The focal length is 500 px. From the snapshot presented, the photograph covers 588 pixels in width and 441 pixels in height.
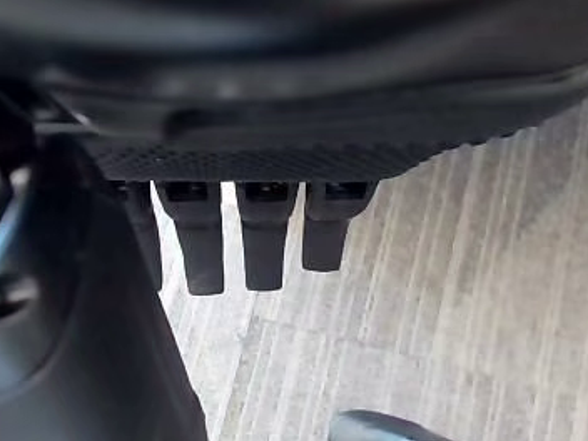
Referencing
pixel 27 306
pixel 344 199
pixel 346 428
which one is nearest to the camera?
pixel 27 306

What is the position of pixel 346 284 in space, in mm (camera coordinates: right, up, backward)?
(62, -78, -608)

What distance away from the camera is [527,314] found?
60.0 cm

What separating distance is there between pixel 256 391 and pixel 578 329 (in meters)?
0.377

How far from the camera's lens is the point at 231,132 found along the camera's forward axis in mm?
65

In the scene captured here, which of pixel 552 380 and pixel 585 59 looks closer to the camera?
pixel 585 59

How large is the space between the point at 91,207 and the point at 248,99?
26mm

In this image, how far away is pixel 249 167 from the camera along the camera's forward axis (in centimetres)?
8.3

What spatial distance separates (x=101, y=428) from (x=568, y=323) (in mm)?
638

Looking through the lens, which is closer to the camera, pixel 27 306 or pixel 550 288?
pixel 27 306

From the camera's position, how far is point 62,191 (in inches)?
2.39

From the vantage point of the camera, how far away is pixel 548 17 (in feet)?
0.178

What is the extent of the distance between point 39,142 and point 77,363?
2.7 centimetres

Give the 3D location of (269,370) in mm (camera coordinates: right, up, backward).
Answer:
(-29, -178, -589)

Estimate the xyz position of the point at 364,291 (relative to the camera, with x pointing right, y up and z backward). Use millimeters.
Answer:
(84, -86, -607)

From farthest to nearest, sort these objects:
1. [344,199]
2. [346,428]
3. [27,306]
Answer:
1. [346,428]
2. [344,199]
3. [27,306]

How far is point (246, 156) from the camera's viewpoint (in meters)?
0.078

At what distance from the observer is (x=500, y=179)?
0.638 meters

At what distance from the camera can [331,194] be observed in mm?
129

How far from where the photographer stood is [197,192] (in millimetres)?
124

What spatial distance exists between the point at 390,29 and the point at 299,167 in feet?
0.114

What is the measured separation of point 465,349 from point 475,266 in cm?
9.9

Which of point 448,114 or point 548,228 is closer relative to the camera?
point 448,114
